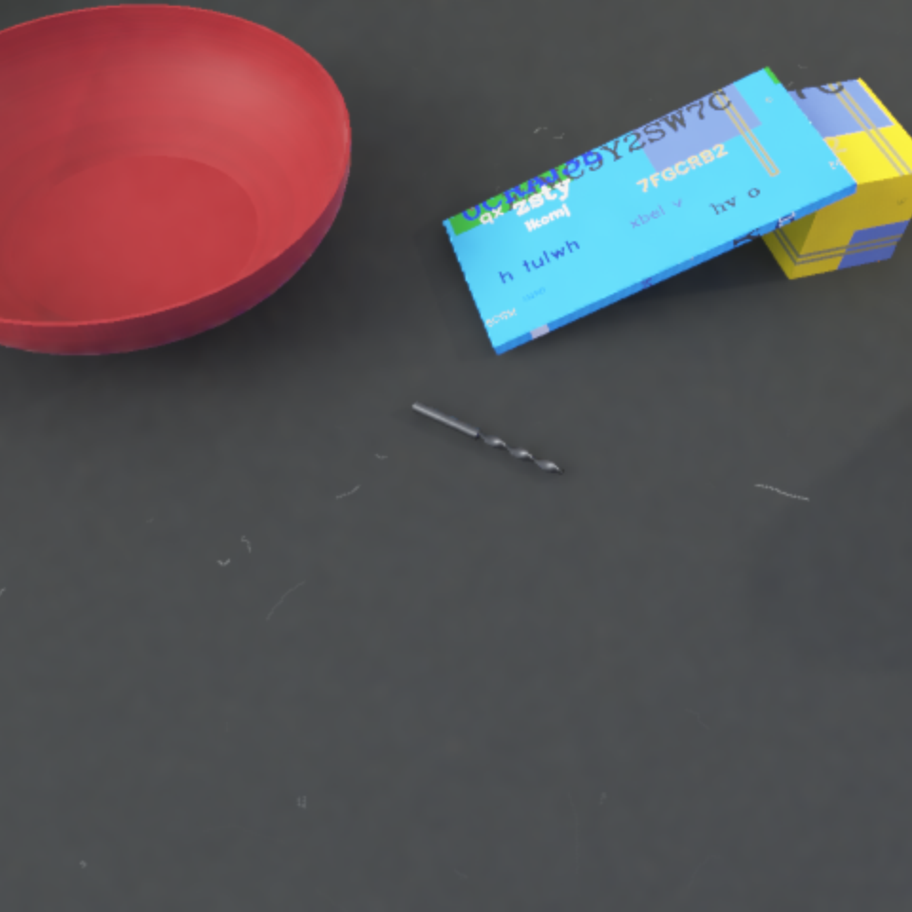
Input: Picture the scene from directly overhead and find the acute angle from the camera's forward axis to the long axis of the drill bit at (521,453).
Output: 63 degrees
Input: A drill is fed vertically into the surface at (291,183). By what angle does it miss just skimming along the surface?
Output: 57 degrees
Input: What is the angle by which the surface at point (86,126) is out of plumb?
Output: 57 degrees
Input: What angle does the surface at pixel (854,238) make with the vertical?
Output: 0 degrees
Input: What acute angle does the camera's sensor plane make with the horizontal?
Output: 34 degrees
